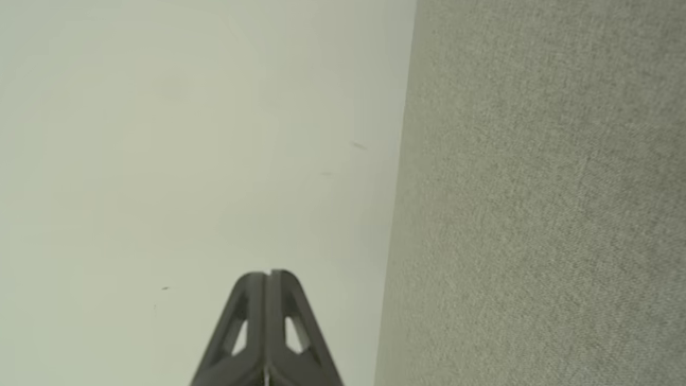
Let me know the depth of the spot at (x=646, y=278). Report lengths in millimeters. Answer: Around 175 mm
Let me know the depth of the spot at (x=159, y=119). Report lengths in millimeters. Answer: Around 507 mm
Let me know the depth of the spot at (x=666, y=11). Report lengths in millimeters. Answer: Around 176 mm
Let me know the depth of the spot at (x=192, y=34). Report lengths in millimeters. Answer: Around 494 mm
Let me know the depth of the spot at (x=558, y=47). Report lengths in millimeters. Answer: Around 228 mm
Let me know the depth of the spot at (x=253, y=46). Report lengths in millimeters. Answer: Around 509 mm
